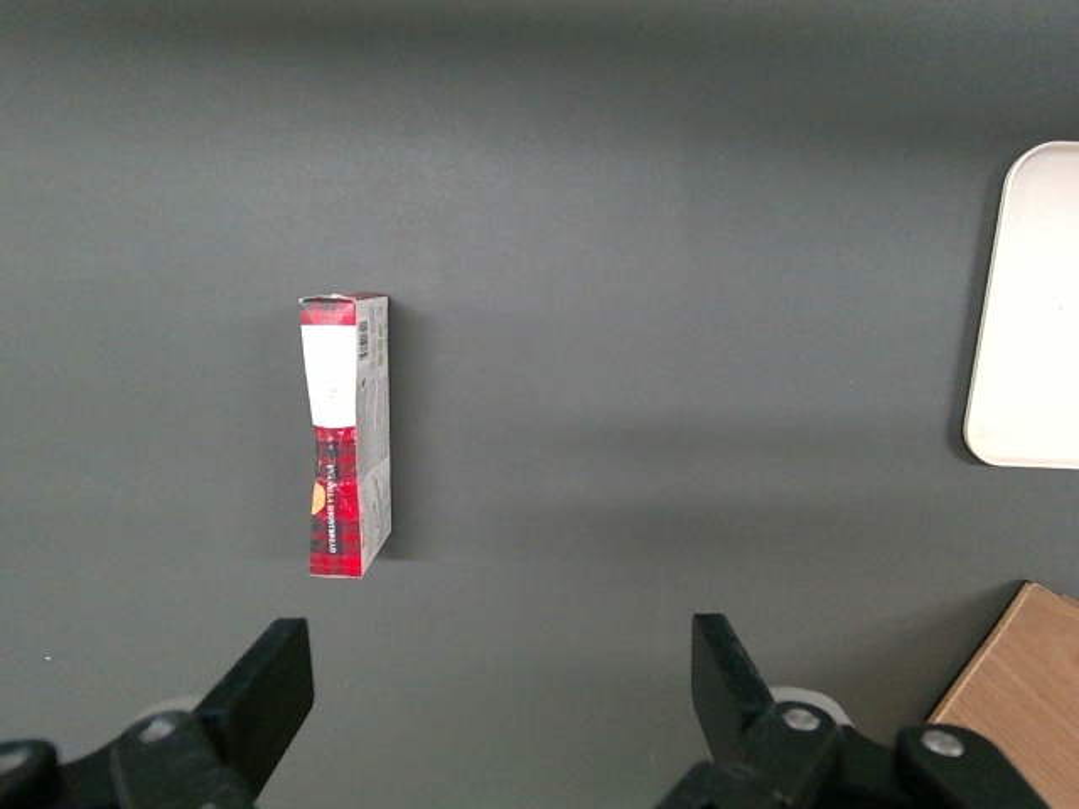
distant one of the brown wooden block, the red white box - the brown wooden block
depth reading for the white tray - 0.549 meters
